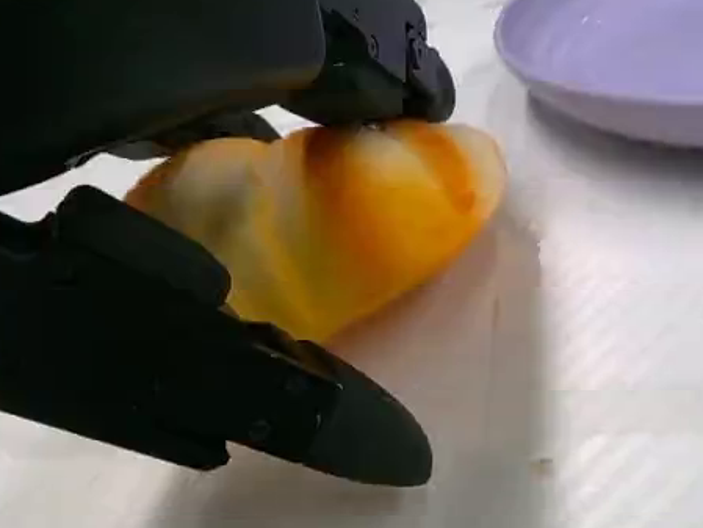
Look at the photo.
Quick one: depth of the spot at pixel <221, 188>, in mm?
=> 129 millimeters
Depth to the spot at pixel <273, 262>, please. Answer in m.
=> 0.13 meters
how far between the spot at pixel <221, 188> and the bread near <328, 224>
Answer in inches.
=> 1 inch
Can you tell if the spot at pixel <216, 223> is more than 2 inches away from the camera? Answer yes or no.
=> yes
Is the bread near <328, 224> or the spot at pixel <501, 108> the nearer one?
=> the bread near <328, 224>
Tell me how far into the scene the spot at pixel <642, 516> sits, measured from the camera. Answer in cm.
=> 10 centimeters
